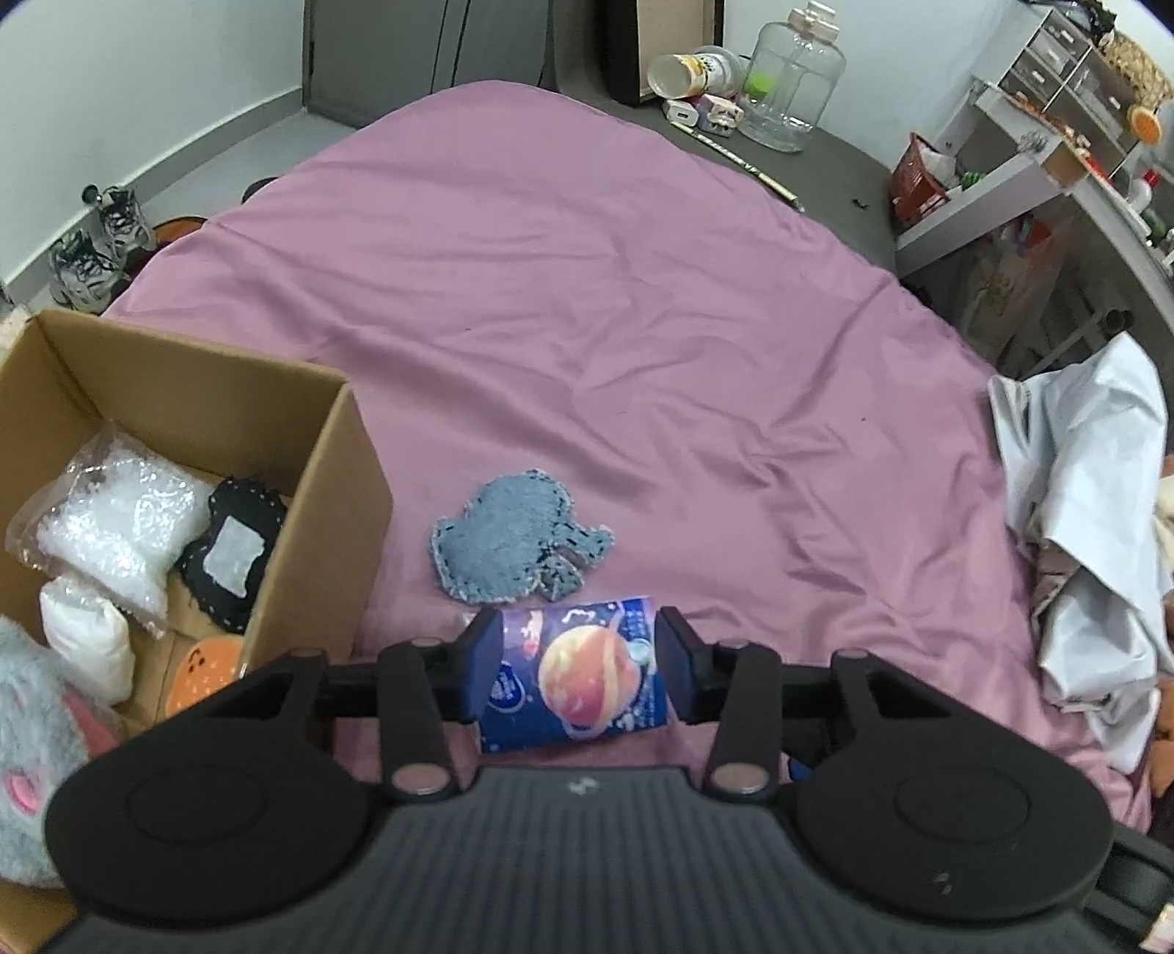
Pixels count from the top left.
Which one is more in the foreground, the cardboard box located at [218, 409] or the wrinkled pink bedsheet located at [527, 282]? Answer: The cardboard box.
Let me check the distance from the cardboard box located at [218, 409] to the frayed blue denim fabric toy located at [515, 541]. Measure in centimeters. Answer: ~11.9 cm.
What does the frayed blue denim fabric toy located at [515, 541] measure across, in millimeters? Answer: ~60 mm.
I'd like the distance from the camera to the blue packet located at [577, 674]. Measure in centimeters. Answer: ~18.6 cm.
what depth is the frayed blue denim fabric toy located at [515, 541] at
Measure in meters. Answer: ~0.202 m.
